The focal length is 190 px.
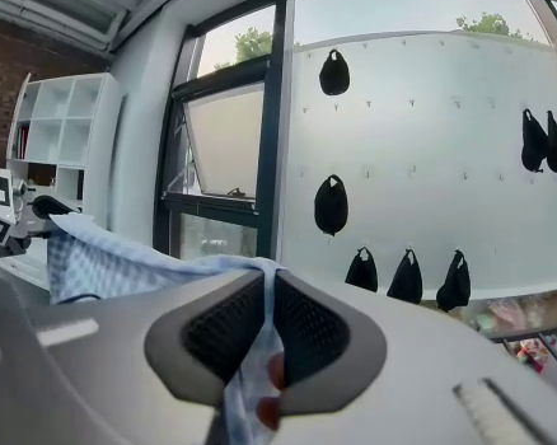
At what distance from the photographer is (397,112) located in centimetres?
65.1

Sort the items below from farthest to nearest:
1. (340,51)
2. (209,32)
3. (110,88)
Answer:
(209,32)
(110,88)
(340,51)

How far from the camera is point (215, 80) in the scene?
0.946 meters

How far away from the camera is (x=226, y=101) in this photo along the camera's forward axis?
3.472 ft

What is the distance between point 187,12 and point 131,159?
1256mm

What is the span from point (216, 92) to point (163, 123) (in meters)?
0.481

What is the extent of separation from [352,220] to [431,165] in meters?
0.398

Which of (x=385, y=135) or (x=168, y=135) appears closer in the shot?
(x=385, y=135)

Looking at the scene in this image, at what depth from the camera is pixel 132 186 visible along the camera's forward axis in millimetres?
1093

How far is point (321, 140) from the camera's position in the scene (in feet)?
2.670

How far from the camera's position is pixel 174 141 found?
121.6 cm

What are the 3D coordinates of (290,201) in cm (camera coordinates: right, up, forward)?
(5.8, 9.9, 92.2)

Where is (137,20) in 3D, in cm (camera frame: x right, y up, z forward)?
(-131.9, 174.4, 88.3)

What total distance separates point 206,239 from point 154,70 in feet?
4.181

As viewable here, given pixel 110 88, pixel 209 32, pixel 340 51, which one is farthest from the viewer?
pixel 209 32

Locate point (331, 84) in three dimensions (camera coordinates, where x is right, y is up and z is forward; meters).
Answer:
(0.260, 0.640, 0.743)

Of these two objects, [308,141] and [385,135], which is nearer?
[385,135]

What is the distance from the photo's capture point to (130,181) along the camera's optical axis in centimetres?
106.8

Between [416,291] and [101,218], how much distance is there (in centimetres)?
183.9

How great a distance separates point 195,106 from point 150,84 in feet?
1.204

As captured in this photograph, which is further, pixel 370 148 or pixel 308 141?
pixel 308 141

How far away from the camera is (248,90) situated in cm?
96.4

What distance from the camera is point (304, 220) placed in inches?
35.58
